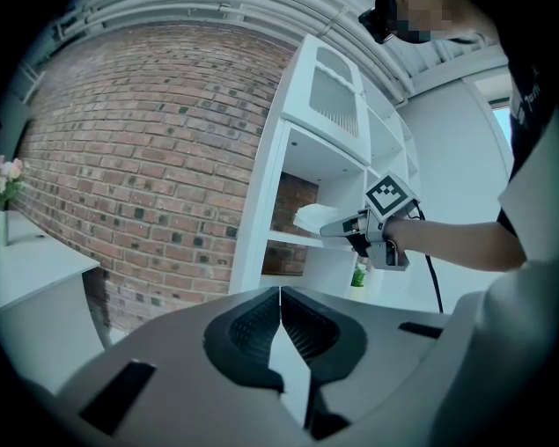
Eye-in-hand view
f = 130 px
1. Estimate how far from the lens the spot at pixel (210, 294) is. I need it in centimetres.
about 47.4 centimetres
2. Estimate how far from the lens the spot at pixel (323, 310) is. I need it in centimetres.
about 6.8 centimetres
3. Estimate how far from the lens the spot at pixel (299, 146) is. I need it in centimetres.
about 30.9 centimetres
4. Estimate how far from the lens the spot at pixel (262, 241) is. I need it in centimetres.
about 23.4 centimetres
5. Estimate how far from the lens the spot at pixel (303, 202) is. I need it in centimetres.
about 61.8 centimetres
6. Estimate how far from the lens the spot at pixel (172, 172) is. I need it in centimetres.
about 39.9 centimetres
